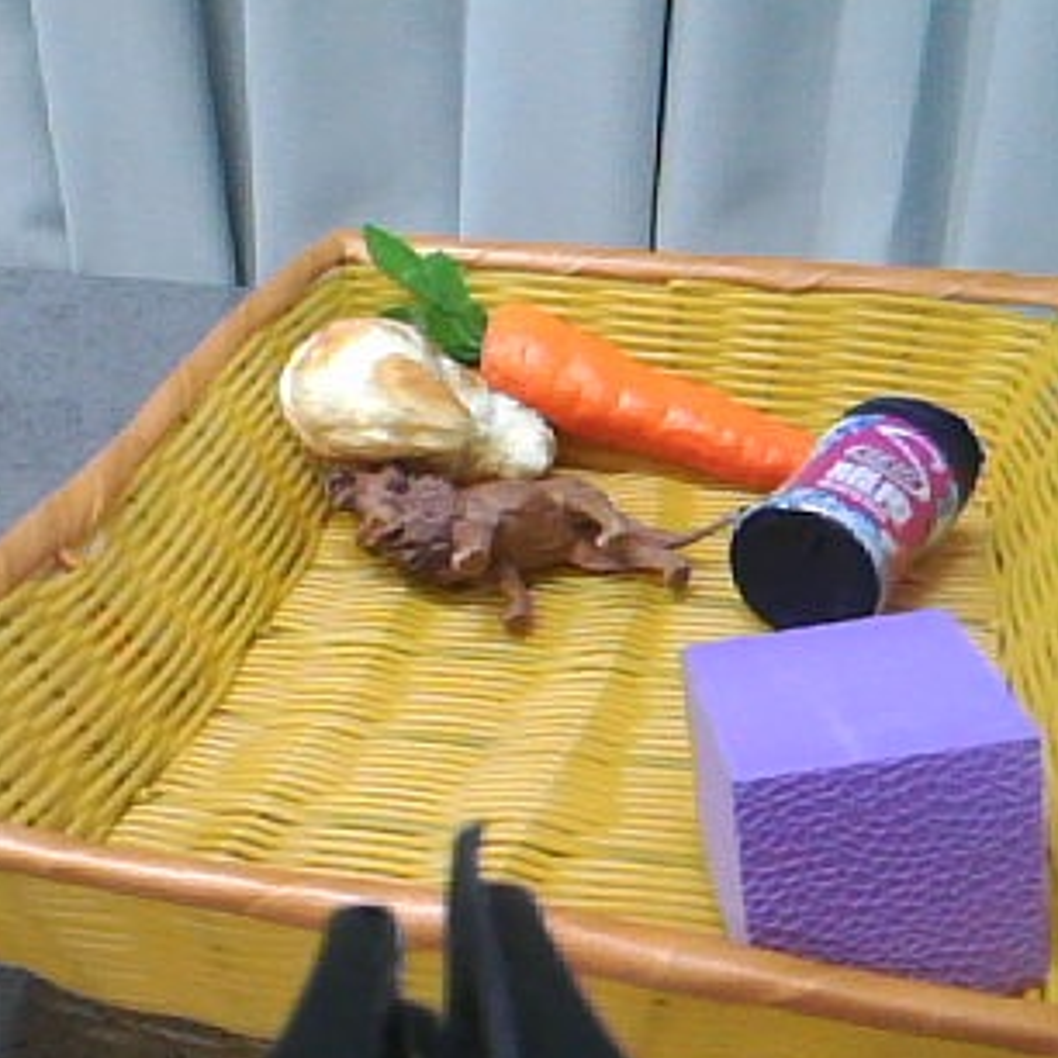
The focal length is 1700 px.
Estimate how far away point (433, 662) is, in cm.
49.9
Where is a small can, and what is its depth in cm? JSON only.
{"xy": [824, 548], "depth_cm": 48.6}
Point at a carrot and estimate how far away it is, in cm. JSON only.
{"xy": [596, 392], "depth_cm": 58.7}
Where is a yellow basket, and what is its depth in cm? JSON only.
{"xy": [181, 731], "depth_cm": 45.8}
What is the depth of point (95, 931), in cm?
32.7
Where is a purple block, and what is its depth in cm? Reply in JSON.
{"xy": [873, 758], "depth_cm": 32.9}
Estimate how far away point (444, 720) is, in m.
0.470
